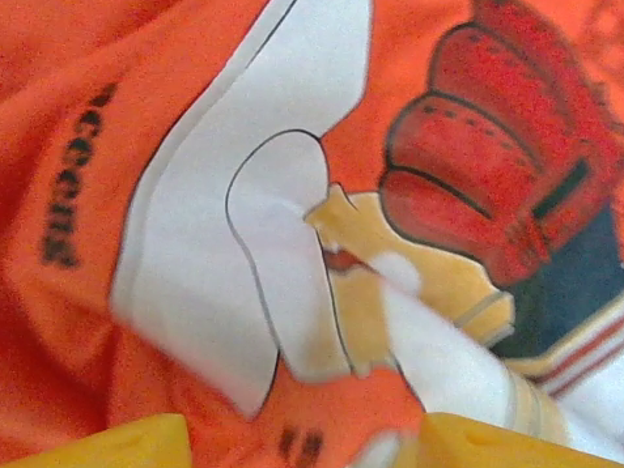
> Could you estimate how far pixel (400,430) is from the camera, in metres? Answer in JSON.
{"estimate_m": 0.117}
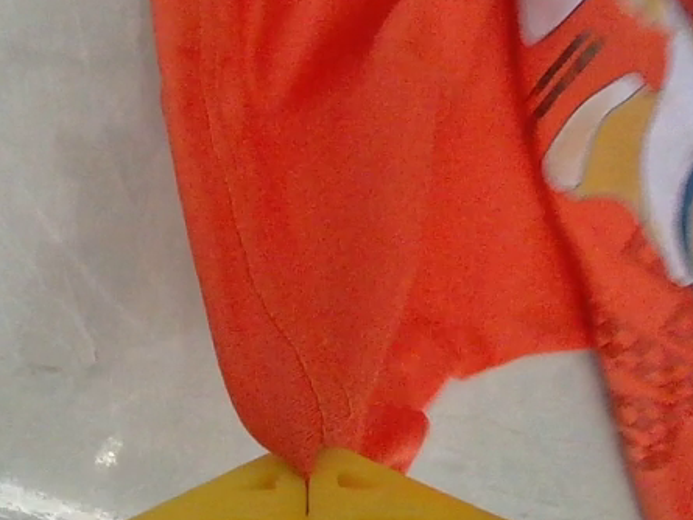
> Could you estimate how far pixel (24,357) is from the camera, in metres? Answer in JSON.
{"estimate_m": 0.173}
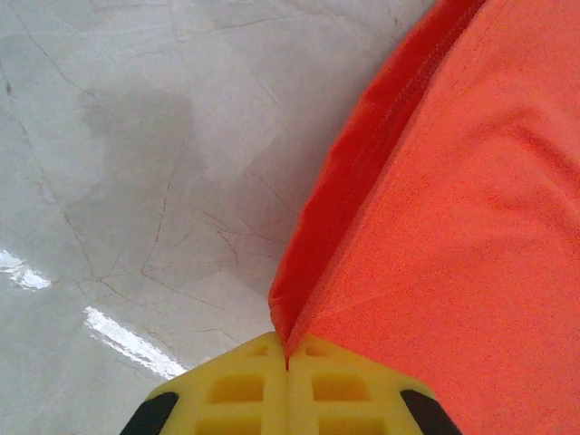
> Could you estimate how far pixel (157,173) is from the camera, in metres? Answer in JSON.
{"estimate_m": 0.117}
